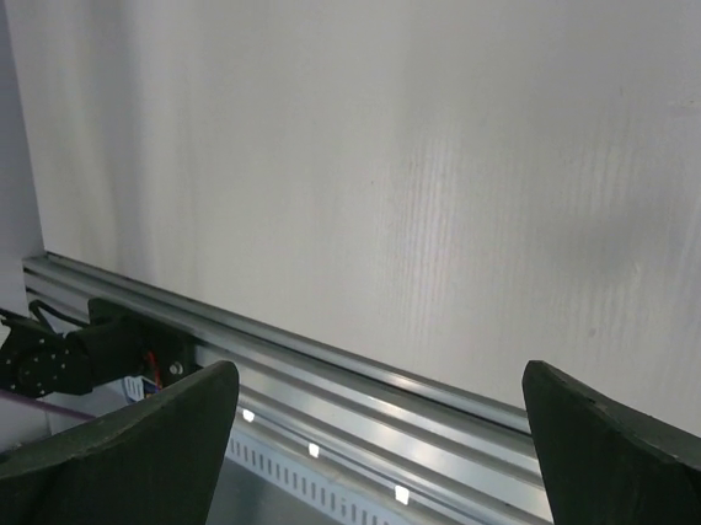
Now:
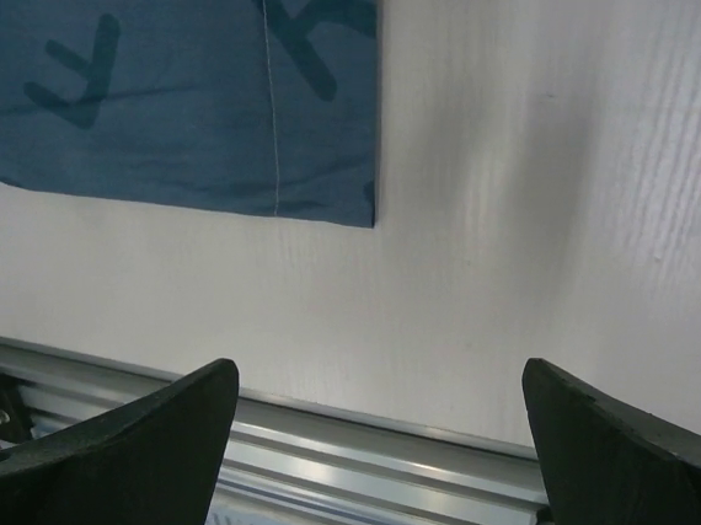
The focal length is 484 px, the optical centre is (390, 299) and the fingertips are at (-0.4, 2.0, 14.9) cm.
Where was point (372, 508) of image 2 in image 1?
[472, 502]
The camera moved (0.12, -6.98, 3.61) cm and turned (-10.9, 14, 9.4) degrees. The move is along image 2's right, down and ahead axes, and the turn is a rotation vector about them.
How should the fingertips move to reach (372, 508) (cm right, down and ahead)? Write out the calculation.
In image 1: (472, 502)
Lens distortion: small
Without the rotation = (472, 502) rotated by (10.9, -14, -9.4) degrees = (374, 393)
Disparity in y = 393 - 508 = -115 px
Pixels from centre = 393 - 299 = 94 px
Depth = (focal length * move down - pixels from centre * move ahead) / disparity = (484 * (-6.98) - 94 * 3.61) / (-115) = (-3378.32 - 339.34) / (-115) = -3717.66 / (-115) = 32.3 cm
Right of the camera ~ -1.3 cm
Down from the camera ~ 14.1 cm
From the fingertips = (right, down, depth) - fingertips = (-1.3, 14.1, 32.3) - (-0.4, 2.0, 14.9) = (-0.9, 12.1, 17.4) cm
Is that point where the fingertips would close? no
